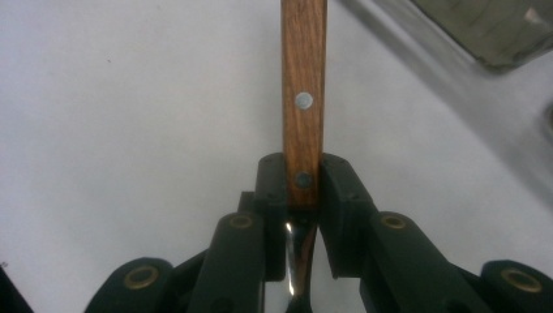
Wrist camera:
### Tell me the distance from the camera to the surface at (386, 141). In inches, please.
~5.3 in

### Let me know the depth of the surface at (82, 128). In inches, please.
~5.7 in

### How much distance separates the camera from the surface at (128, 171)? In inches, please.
~5.6 in

